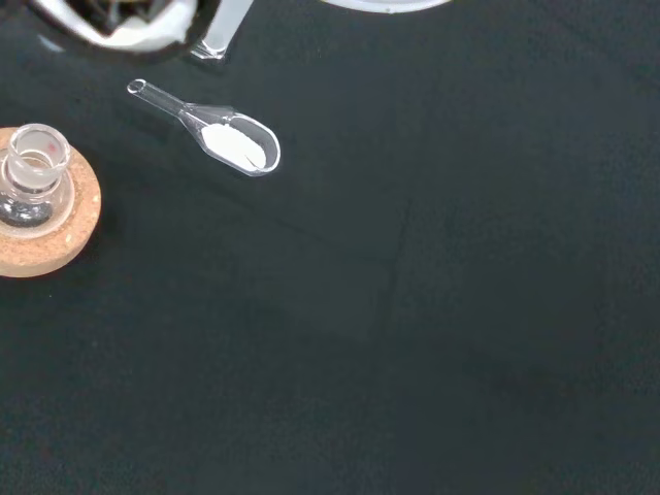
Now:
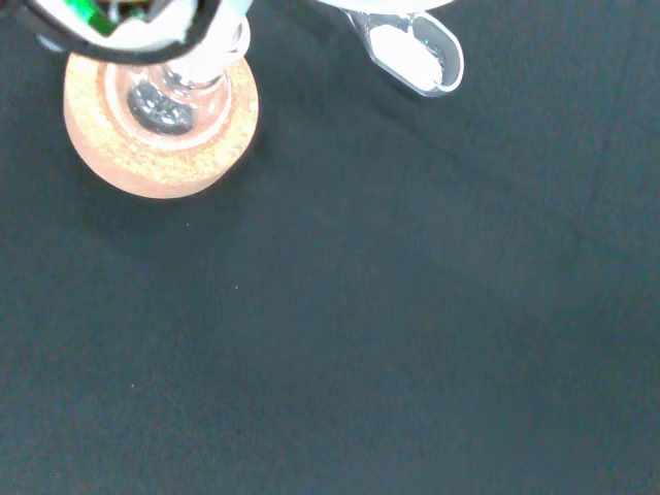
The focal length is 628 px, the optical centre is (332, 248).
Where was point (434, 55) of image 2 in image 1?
[256, 142]
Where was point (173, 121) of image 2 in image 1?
[30, 216]
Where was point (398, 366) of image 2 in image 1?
[242, 394]
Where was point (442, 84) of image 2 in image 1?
[265, 166]
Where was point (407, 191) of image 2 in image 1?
[242, 251]
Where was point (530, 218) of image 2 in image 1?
[350, 263]
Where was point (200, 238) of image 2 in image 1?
[61, 306]
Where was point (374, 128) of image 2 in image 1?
[210, 204]
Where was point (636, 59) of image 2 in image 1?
[434, 129]
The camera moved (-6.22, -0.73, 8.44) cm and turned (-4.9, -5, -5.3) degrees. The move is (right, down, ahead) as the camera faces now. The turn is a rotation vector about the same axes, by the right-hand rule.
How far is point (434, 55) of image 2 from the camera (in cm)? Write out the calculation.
Match in image 1: (256, 142)
Lens distortion: small
With the camera's turn undone = (256, 142) rotated by (4.9, 5, 5.3) degrees = (323, 83)
Disparity in x = 323 - 434 = -111 px
Pixels from centre = 323 - 332 = -9 px
Depth = (focal length * move right - pixels from centre * move ahead) / disparity = (628 * (-6.22) - (-9) * 8.44) / (-111) = (-3906.16 - (-75.96)) / (-111) = -3830.2 / (-111) = 34.5 cm
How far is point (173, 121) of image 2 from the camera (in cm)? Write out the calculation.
Match in image 1: (30, 216)
Lens distortion: small
With the camera's turn undone = (30, 216) rotated by (4.9, 5, 5.3) degrees = (99, 139)
Disparity in x = 99 - 173 = -74 px
Pixels from centre = 99 - 332 = -233 px
Depth = (focal length * move right - pixels from centre * move ahead) / disparity = (628 * (-6.22) - (-233) * 8.44) / (-74) = (-3906.16 - (-1966.52)) / (-74) = -1939.64 / (-74) = 26.2 cm
